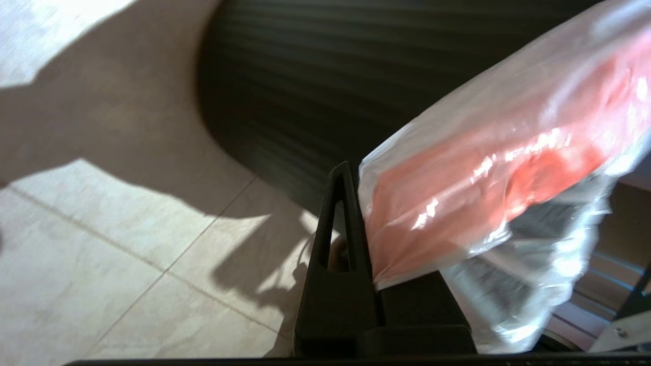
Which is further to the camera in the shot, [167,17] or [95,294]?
[95,294]

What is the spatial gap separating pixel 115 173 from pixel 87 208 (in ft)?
0.114

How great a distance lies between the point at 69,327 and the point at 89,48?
237 mm

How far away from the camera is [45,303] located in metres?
0.266

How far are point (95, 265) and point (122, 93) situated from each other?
15.0cm

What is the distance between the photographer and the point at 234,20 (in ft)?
0.845

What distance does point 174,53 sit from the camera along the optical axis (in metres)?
0.260

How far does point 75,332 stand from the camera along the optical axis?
0.963ft

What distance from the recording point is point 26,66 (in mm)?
204

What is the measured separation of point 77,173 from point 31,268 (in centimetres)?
8.1

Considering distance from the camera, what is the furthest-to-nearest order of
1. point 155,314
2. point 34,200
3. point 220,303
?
1. point 220,303
2. point 155,314
3. point 34,200

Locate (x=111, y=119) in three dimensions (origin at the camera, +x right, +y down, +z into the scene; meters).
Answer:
(-0.162, -0.052, 0.248)

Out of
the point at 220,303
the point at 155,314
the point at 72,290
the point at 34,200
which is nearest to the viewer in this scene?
the point at 34,200

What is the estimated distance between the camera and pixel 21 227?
0.771 feet

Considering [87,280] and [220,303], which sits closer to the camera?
[87,280]

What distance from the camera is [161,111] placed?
0.271 m

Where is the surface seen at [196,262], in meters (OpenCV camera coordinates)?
(-0.141, 0.081, 0.359)

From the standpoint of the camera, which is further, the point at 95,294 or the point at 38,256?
the point at 95,294

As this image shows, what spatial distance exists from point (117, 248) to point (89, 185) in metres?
0.066

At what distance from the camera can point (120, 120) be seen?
0.252 meters

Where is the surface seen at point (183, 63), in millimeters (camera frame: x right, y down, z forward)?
(-116, -102, 268)

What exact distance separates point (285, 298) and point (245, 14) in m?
0.376

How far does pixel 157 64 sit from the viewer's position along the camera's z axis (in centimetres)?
25.6
